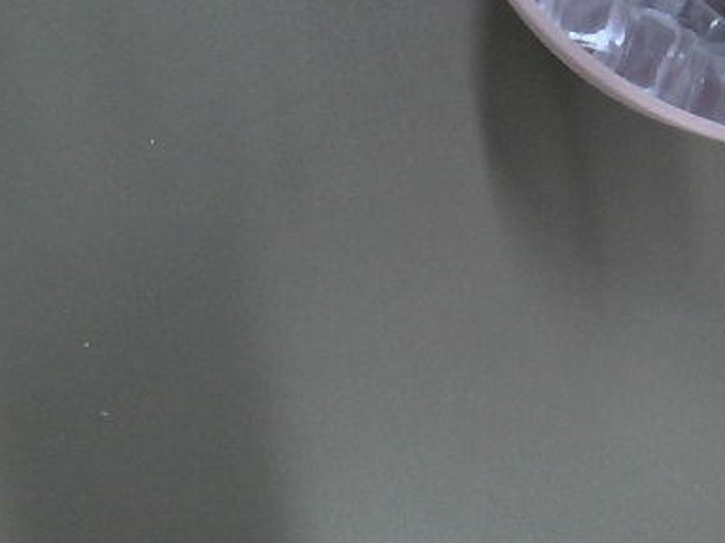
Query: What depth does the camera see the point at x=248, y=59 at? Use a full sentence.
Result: The camera sees the point at x=248, y=59 at a depth of 310 millimeters.
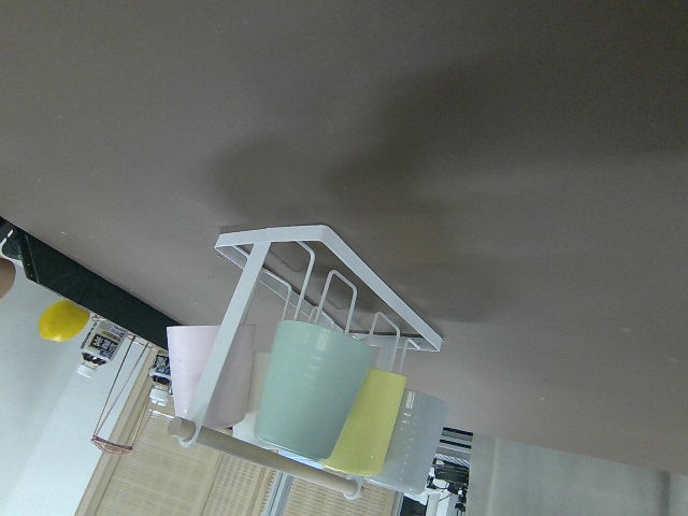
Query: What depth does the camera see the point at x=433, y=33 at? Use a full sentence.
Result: The camera sees the point at x=433, y=33 at a depth of 212 millimeters.
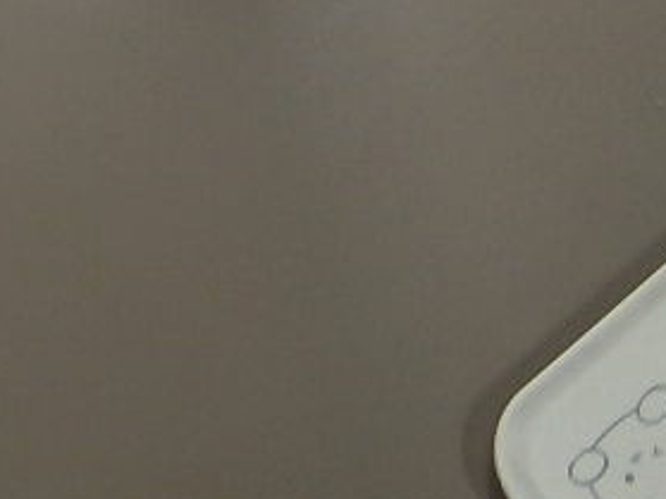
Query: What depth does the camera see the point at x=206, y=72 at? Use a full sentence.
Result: The camera sees the point at x=206, y=72 at a depth of 508 millimeters.
